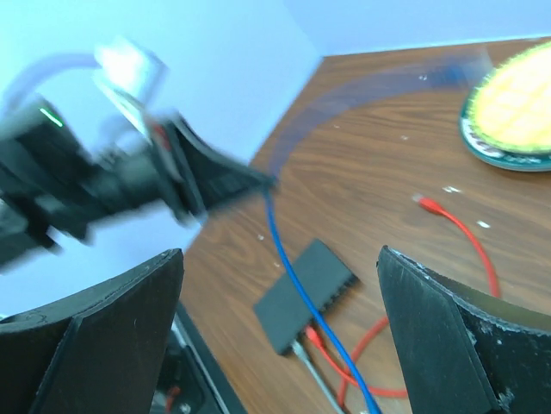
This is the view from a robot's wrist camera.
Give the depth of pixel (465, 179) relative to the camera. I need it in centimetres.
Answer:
46
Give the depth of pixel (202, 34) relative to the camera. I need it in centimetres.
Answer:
75
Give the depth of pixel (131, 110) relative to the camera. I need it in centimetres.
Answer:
28
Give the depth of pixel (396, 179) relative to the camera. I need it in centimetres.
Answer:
53
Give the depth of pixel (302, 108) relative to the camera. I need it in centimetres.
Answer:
84
